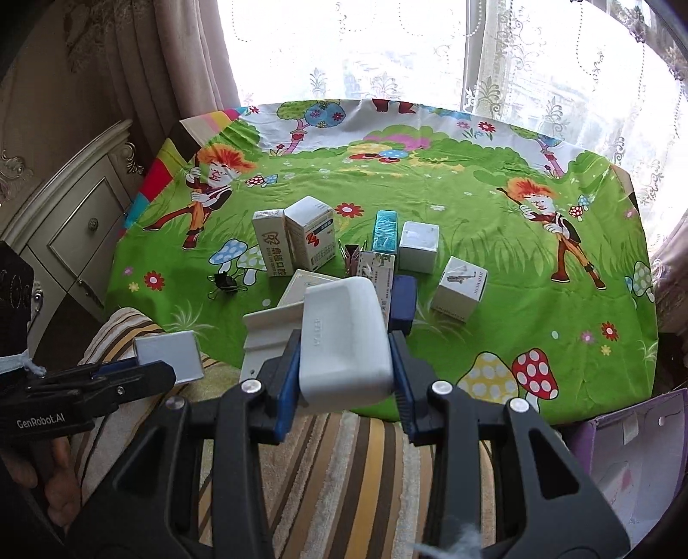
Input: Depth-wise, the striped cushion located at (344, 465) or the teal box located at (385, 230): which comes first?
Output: striped cushion
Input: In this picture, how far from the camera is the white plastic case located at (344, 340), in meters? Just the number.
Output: 0.099
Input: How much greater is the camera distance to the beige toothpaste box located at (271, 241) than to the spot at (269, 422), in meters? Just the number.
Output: 0.189
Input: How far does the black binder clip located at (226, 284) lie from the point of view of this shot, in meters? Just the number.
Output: 0.267
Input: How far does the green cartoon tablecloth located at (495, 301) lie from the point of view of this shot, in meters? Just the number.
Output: 0.253
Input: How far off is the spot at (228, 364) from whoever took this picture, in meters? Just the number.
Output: 0.207
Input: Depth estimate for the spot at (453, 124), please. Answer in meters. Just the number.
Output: 0.518
